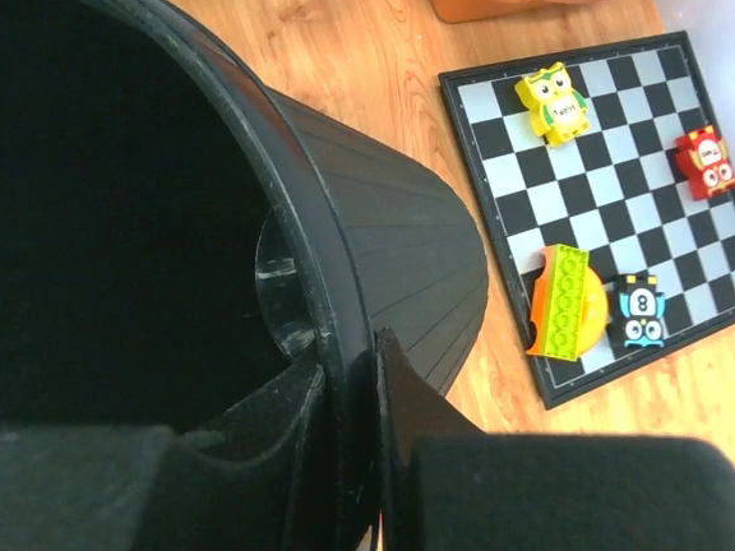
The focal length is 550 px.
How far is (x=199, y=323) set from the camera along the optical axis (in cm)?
23.8

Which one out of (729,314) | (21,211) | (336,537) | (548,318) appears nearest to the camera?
(336,537)

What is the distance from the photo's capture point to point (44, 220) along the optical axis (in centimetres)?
20.7

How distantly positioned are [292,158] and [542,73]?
17.94 inches

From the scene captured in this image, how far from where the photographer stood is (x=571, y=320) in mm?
468

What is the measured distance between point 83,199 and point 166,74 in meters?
0.068

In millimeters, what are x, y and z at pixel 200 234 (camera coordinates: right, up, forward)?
(-71, 18, 235)

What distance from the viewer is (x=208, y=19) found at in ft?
1.480

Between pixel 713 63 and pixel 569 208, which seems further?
pixel 713 63

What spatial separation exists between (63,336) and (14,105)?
0.086 metres

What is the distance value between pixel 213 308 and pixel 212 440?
17.7 centimetres

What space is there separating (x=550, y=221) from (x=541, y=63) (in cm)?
15.8

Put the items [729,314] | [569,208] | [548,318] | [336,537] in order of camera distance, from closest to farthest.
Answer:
[336,537] < [548,318] < [569,208] < [729,314]

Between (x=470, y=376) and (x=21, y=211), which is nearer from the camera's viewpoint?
(x=21, y=211)

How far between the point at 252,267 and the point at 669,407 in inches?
19.07

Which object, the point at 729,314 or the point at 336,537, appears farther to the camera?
the point at 729,314

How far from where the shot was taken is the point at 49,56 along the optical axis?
0.166 metres

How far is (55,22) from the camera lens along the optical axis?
153 mm

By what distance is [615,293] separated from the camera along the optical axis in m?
0.502

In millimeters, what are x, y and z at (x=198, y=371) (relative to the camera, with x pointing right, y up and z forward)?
(-70, -40, 231)

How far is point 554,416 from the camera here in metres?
0.507

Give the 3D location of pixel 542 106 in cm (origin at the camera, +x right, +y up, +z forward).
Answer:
(16.1, 15.5, 49.5)

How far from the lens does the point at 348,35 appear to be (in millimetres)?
488
